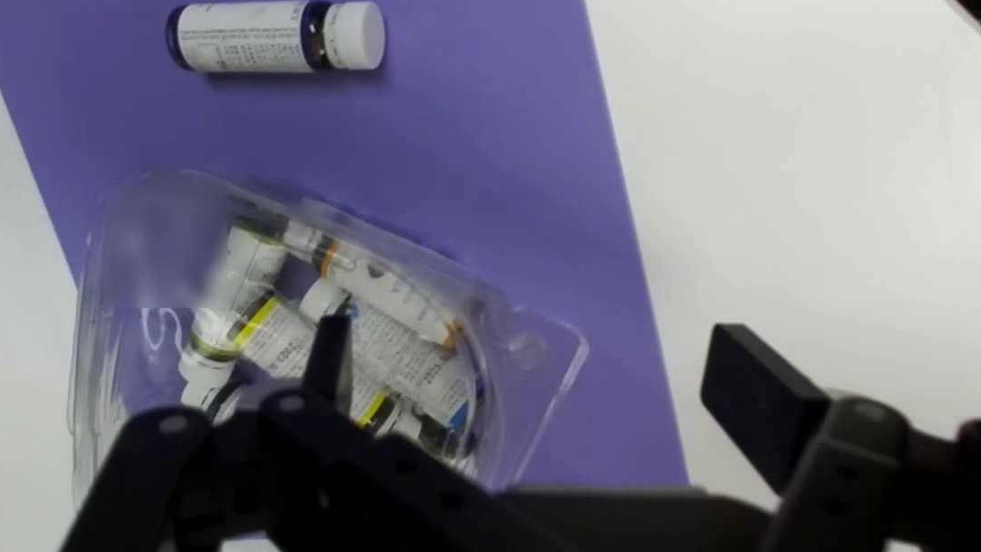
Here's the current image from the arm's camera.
From the viewpoint of this photo, the loose bottle is 22.5 cm away.
The real-world width of the loose bottle is close to 2.4 cm.
